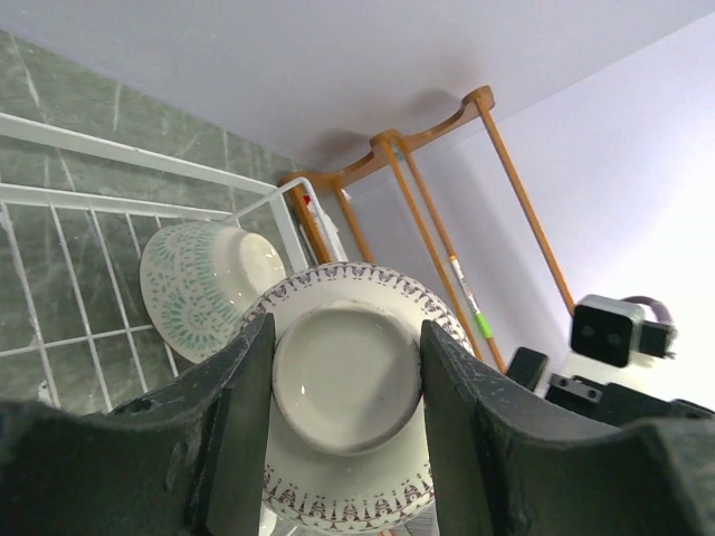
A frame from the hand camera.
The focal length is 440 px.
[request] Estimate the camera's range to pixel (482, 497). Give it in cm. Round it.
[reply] Roughly 7 cm from the viewpoint.
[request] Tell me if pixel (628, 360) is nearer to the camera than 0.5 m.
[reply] yep
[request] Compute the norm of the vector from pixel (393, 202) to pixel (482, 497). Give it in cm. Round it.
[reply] Roughly 77 cm in a straight line.
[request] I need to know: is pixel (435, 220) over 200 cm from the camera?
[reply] nope
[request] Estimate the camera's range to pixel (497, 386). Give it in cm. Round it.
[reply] Its depth is about 9 cm.
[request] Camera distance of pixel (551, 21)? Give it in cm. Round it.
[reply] The depth is 56 cm.
